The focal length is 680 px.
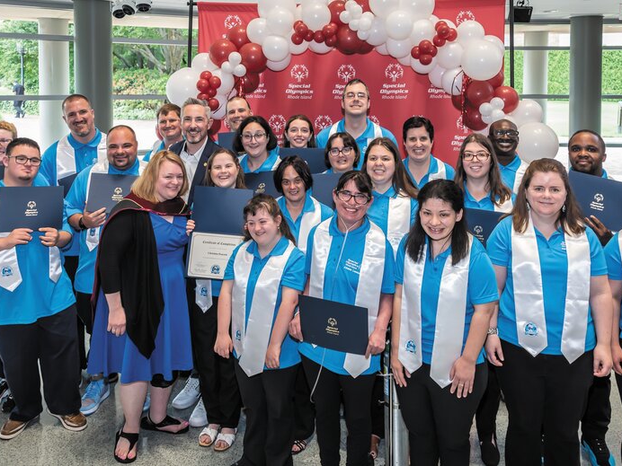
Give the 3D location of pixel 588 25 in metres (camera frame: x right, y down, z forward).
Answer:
(4.92, -3.68, 11.84)

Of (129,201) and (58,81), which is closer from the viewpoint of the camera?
(129,201)

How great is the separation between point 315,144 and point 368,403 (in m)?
2.28

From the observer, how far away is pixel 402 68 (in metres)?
6.54

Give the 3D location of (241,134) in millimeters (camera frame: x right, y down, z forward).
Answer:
(-426, -605, 4156)

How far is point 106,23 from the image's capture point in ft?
34.5

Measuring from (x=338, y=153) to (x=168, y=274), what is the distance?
117 centimetres

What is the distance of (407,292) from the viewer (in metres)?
2.77

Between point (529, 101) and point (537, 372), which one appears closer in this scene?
point (537, 372)

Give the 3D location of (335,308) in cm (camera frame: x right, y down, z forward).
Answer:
(10, 30, 267)

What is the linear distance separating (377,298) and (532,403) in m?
0.79

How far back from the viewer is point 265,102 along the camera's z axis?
683 cm

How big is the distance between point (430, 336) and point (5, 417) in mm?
2932

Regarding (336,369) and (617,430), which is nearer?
(336,369)

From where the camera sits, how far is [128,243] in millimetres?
3408

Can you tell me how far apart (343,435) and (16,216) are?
7.26 feet

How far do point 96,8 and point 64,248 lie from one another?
7.37m

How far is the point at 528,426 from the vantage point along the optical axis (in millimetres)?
2897

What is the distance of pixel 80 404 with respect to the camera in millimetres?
4172

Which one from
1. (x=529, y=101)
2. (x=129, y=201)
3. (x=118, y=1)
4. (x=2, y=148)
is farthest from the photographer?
(x=118, y=1)

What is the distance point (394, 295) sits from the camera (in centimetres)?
291

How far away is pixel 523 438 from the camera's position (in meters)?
2.94

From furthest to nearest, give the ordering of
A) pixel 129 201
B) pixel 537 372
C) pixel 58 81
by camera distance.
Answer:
pixel 58 81, pixel 129 201, pixel 537 372
